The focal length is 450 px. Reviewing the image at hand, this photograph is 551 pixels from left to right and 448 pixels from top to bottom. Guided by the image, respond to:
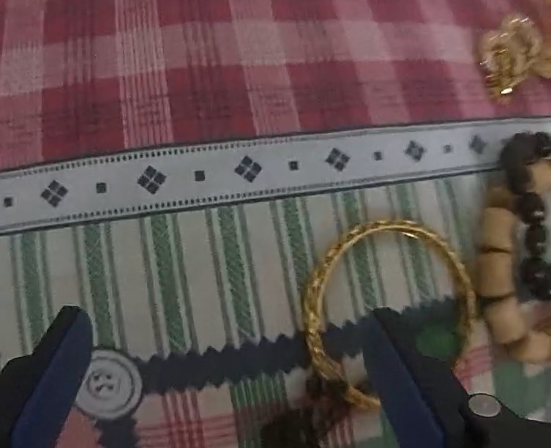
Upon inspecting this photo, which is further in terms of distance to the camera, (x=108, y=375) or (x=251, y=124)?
(x=251, y=124)

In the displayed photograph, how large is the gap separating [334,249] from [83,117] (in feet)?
0.314

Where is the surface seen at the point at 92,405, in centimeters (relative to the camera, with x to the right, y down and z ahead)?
(-5.5, 5.7, 12.4)

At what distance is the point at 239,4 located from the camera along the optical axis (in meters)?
0.163

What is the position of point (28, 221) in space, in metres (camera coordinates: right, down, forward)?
(-0.079, 0.000, 0.131)

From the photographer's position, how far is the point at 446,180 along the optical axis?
166 millimetres

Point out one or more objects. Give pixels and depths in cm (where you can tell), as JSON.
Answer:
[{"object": "gold bangle", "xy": [390, 298]}, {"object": "patchwork cloth", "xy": [156, 56], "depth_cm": 15.1}]

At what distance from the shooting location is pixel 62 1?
148mm

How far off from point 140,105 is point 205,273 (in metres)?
0.061

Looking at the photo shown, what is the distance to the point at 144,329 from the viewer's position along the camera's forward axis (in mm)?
133

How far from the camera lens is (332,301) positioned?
0.485 ft

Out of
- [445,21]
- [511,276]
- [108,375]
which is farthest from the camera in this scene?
[445,21]

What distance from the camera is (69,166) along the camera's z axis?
0.449 feet

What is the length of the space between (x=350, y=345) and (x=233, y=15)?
0.128m

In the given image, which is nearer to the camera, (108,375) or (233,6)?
(108,375)

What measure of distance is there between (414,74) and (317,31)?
0.044 metres

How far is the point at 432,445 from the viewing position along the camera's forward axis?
0.073 meters

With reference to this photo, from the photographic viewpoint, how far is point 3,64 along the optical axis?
13.8cm
